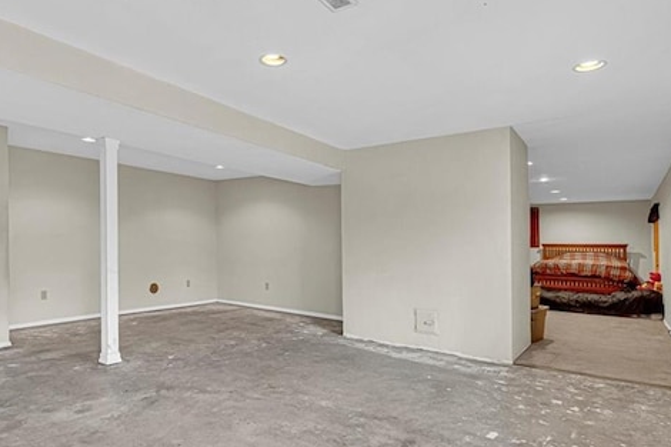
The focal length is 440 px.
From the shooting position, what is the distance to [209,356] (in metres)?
4.64

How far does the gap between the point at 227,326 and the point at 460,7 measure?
522 centimetres

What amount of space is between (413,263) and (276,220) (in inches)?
133

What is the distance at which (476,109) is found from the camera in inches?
162

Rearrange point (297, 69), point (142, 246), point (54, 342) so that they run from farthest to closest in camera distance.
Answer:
point (142, 246), point (54, 342), point (297, 69)

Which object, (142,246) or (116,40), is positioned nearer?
(116,40)

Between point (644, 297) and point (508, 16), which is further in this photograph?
point (644, 297)

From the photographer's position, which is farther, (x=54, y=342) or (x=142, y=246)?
(x=142, y=246)

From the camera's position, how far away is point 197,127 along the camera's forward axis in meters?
3.71

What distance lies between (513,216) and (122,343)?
473 cm

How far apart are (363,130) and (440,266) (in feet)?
5.74

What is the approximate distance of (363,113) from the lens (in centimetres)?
419

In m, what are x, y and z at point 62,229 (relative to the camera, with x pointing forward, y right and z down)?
(6.21, -4.13, 0.09)

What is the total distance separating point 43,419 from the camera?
2.85 m

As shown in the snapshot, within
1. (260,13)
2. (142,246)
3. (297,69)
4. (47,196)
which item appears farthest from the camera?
(142,246)

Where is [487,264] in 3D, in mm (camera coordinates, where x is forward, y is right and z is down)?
(4777, 1584, 443)

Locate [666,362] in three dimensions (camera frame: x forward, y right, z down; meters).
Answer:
(4.88, 3.42, 1.46)

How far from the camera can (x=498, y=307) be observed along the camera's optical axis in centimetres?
469

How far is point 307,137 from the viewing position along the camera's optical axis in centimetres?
512

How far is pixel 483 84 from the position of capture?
3.50m

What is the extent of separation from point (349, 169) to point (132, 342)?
351 centimetres

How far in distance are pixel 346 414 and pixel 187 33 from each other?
275 centimetres

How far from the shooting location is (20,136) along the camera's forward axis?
512 cm
